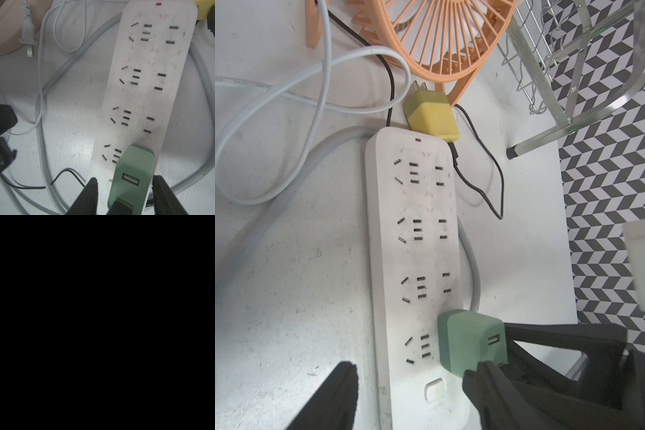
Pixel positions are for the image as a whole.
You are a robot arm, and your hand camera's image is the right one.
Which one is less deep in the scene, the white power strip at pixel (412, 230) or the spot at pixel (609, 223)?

the white power strip at pixel (412, 230)

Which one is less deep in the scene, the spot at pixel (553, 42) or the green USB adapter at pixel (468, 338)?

the green USB adapter at pixel (468, 338)

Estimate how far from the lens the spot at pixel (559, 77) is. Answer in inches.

about 24.7 in

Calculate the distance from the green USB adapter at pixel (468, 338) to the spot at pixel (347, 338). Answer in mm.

about 90 mm

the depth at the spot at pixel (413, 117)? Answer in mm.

about 234 mm

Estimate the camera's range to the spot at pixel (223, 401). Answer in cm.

about 11.7 cm

